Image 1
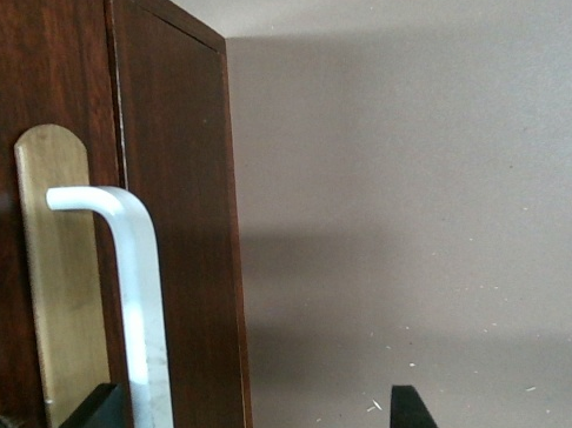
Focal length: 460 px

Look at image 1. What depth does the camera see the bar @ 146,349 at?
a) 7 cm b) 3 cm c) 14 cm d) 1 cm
c
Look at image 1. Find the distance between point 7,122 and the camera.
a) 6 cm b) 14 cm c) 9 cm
b
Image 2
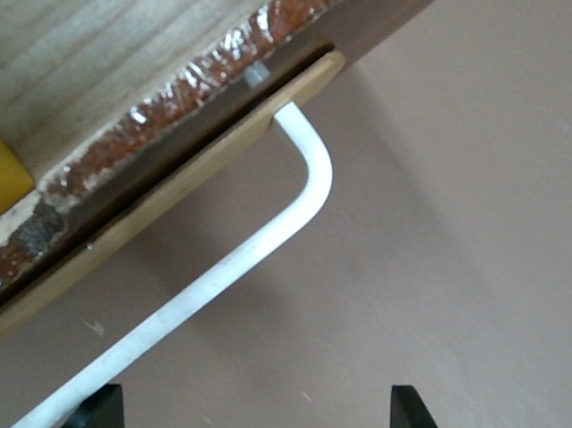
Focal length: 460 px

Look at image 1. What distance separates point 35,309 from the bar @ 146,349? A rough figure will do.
4 cm.
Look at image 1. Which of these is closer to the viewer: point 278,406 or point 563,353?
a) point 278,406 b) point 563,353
b
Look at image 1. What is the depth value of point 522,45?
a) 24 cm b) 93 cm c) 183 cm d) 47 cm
a
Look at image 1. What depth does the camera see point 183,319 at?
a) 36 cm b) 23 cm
b
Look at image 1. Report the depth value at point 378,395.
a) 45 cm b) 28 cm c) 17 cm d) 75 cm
b
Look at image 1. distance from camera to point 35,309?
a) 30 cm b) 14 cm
b
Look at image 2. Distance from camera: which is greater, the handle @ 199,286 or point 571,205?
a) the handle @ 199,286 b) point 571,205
b
